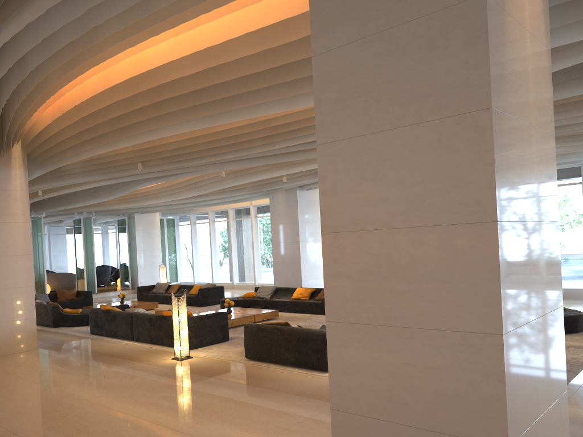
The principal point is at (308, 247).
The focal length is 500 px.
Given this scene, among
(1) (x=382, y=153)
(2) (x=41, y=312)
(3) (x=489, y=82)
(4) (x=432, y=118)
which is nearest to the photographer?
(3) (x=489, y=82)

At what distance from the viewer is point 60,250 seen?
27.2 m

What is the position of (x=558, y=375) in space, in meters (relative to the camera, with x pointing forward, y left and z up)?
(3.56, -1.76, -0.90)

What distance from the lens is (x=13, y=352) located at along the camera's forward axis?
31.6 ft

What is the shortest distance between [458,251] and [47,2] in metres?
3.18

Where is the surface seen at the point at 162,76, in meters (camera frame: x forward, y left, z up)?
(6.09, 1.77, 2.07)

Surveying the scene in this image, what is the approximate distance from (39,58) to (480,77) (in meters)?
4.16

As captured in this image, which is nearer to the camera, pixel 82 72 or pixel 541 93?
pixel 541 93

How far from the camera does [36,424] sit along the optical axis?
547cm

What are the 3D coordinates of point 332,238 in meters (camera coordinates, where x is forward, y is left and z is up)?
(3.52, -0.16, 0.07)

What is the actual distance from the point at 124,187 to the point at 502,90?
12.9 m

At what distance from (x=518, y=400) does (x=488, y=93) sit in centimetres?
176

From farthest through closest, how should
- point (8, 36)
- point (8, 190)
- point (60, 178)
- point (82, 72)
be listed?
point (60, 178), point (8, 190), point (82, 72), point (8, 36)

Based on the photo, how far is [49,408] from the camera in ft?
19.8

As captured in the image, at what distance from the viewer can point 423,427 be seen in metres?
3.12

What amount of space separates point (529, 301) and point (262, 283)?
18.1 meters

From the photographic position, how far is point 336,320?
3520mm

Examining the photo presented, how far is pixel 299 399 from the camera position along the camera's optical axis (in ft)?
19.2

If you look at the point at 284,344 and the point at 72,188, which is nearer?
the point at 284,344

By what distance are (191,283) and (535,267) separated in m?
21.8

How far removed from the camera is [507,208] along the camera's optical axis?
9.50 feet

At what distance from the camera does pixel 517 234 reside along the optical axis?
3.02 metres

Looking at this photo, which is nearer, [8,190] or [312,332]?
[312,332]
